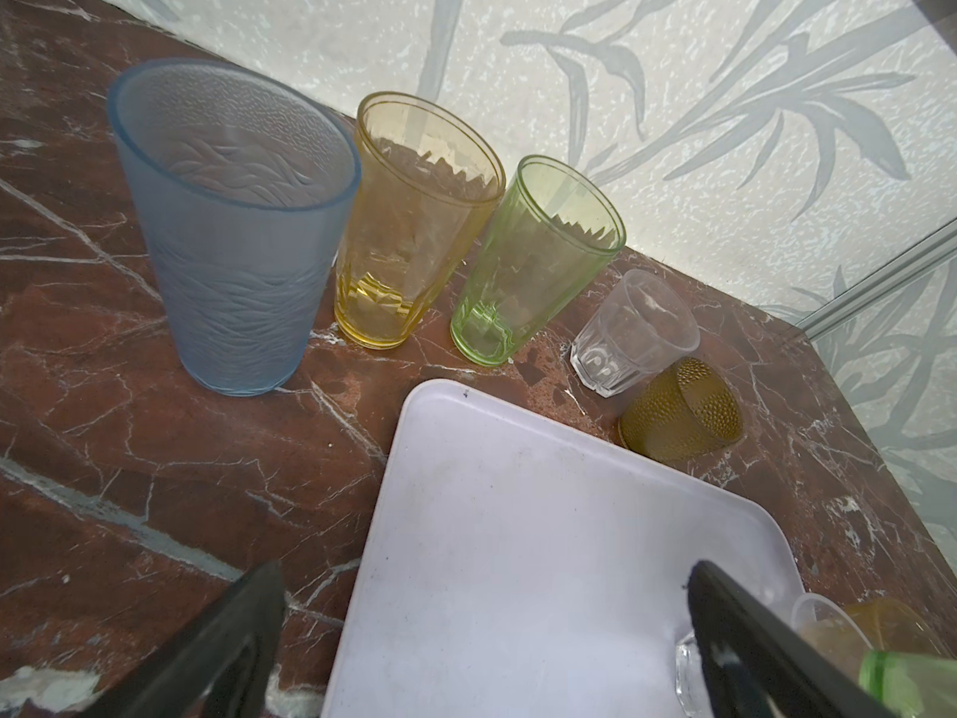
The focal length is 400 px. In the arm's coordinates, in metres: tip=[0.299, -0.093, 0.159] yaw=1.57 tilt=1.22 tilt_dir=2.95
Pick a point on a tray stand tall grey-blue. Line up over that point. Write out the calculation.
Tray stand tall grey-blue: at (235, 249)
Where the gripper would land: (348, 654)
Gap right in the image ≈ -0.090 m
Gap up in the image ≈ 0.100 m
Image right, in the arm's axes = (cos(yaw), sin(yaw)) = (cos(1.57), sin(1.57)) = (0.001, 1.000)
Image up, in the arm's axes = (-sin(yaw), cos(yaw)) = (-1.000, 0.001)
Move = gap right · image right + gap up · image up = -0.090 · (0.001, 1.000) + 0.100 · (-1.000, 0.001) = (-0.100, -0.090) m
Target = tip + move = (0.299, -0.093) + (-0.100, -0.090) = (0.199, -0.183) m
Length of the move = √((-0.100)² + (-0.090)²) = 0.135 m
Lined up before the move (within 0.02 m)? 0.135 ≥ 0.02, so no
